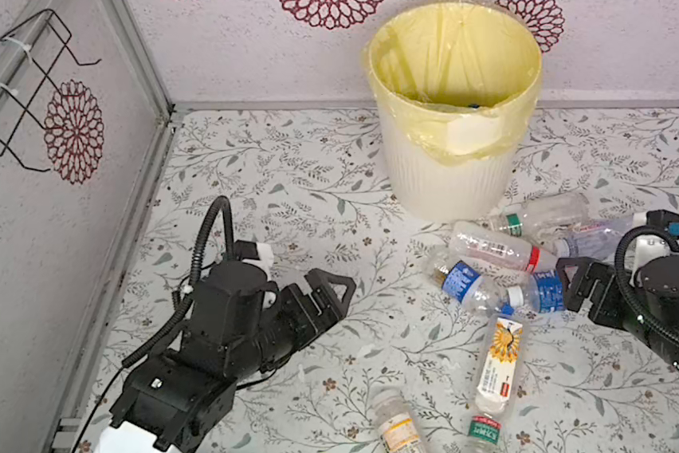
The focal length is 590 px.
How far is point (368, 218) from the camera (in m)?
1.06
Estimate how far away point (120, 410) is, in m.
0.51
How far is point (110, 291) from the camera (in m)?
1.00
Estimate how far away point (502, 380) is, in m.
0.81
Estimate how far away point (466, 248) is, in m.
0.96
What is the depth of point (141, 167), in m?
1.20
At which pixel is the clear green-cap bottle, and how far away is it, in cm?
(561, 208), 107.5 cm
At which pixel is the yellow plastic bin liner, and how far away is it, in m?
(457, 80), 1.079 m
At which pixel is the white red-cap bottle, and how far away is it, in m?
(499, 244), 0.960 m
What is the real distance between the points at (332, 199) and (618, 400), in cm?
57.5
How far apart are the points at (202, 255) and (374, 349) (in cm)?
42.1
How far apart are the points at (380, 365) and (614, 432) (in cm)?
34.5
